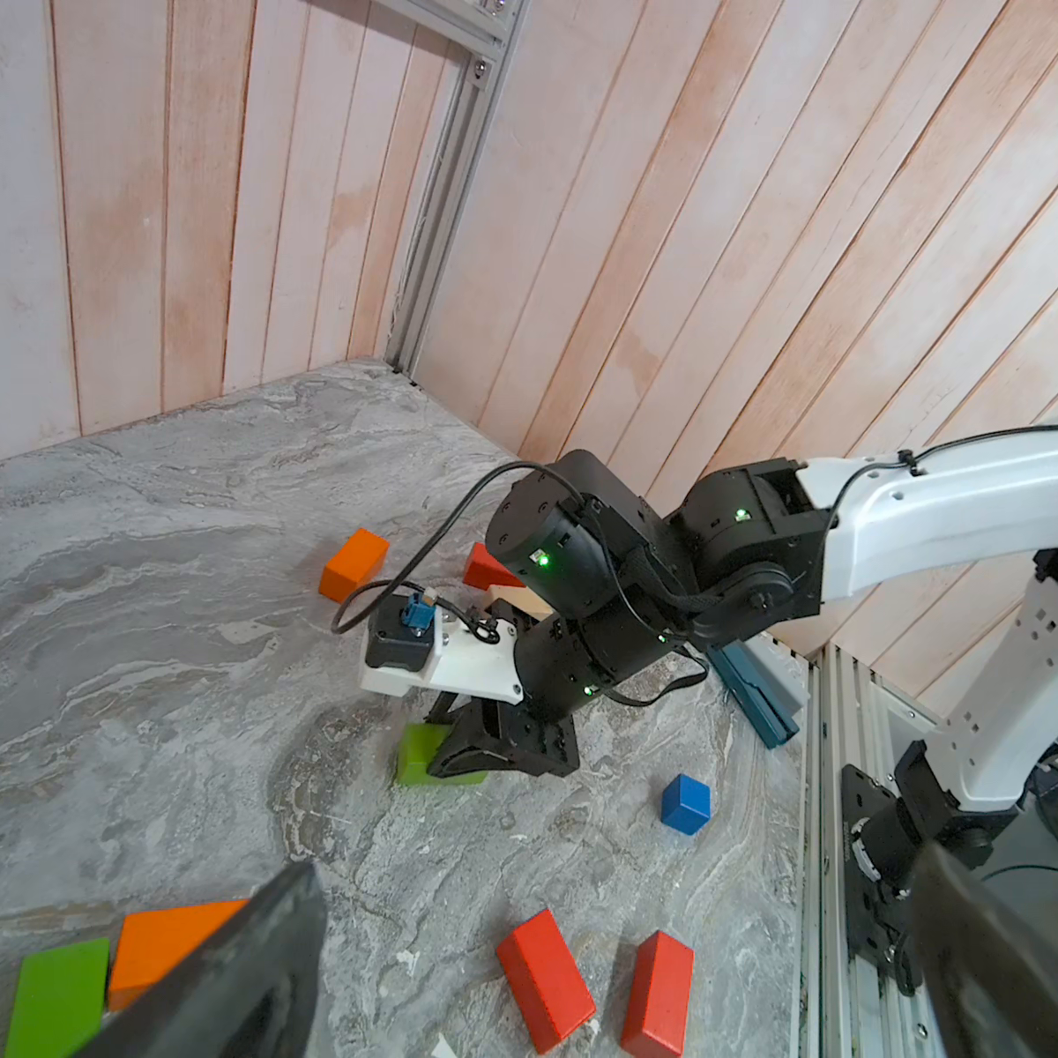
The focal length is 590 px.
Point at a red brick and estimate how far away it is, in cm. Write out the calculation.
Position in the image: (540, 967)
Opposite edges: (514, 996), (577, 966)
Size in the image = sqrt((577 - 514)^2 + (996 - 966)^2) = 70 px
Physical size ≈ 3.9 cm
Depth = focal length * physical size / size in the image = 590 * 3.9 / 70 = 32.9 cm
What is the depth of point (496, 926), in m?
0.378
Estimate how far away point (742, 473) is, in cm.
34.5
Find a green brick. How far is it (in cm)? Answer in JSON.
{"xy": [63, 975], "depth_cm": 25.3}
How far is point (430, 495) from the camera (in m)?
0.645
